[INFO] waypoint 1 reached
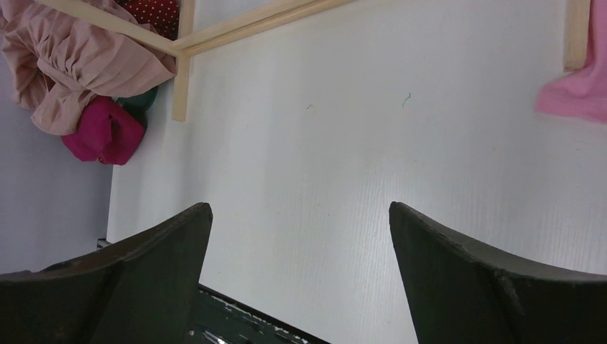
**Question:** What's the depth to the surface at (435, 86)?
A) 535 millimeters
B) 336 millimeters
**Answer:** B)

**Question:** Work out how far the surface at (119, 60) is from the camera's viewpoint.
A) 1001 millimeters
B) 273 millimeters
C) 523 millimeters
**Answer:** C)

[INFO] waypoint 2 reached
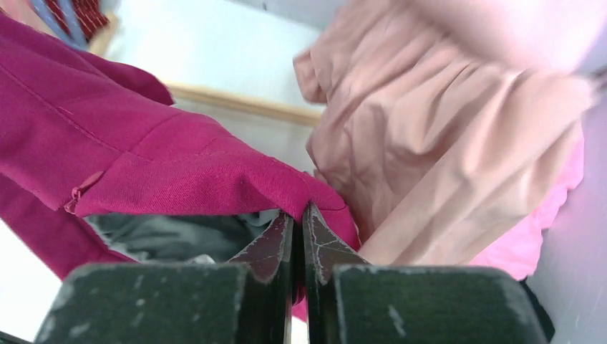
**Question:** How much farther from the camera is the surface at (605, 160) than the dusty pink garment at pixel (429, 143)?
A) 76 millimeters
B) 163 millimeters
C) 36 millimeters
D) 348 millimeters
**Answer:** D)

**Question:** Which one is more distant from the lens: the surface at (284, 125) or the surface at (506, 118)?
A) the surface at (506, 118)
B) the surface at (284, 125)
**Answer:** B)

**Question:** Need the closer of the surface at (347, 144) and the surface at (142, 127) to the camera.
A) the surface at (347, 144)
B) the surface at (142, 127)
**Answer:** B)

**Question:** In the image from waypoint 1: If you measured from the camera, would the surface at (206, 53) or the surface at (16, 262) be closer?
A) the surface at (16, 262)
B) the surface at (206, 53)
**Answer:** B)

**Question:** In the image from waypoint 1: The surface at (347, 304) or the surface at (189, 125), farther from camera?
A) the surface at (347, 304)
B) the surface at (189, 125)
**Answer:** B)

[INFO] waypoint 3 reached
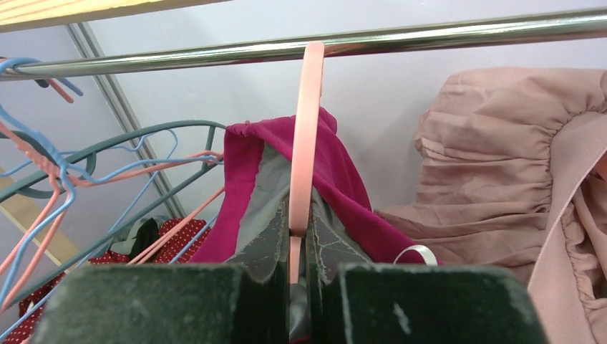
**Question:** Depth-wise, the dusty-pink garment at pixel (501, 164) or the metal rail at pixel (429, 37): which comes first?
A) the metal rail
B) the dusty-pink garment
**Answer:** A)

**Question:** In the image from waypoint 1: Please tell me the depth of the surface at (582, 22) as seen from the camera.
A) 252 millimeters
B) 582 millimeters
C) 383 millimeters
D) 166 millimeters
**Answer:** A)

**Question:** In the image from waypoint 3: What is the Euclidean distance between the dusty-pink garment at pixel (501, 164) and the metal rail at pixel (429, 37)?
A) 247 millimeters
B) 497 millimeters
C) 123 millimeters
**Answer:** C)

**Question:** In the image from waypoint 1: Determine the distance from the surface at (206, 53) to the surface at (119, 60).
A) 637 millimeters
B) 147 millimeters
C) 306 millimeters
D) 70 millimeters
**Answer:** B)

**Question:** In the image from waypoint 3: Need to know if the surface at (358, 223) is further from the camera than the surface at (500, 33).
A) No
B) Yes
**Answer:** B)

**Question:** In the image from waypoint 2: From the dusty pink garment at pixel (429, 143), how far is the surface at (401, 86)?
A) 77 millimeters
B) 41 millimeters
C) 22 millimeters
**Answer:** B)

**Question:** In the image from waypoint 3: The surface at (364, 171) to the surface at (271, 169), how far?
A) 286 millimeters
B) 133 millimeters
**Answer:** A)

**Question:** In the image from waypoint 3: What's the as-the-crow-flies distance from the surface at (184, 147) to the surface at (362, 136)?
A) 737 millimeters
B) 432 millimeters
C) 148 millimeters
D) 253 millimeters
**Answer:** B)

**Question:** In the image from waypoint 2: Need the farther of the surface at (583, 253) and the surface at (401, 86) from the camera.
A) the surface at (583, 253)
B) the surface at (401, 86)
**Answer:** A)

